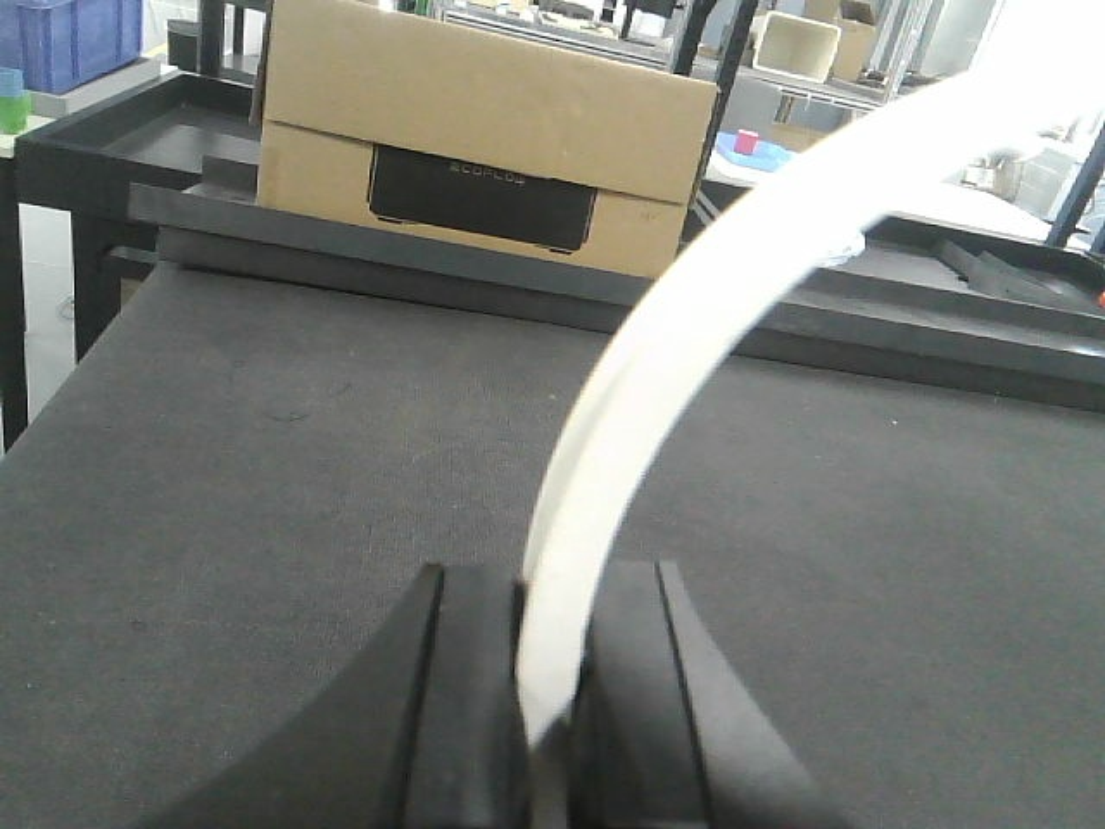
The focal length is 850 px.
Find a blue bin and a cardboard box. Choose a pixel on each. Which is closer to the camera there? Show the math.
Blue bin: pixel (63, 42), depth ≈ 135.3 cm
Cardboard box: pixel (411, 125), depth ≈ 87.4 cm
Depths: 87.4 < 135.3
Answer: cardboard box
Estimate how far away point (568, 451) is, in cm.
9.6
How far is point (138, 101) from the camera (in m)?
1.50
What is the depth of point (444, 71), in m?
0.86
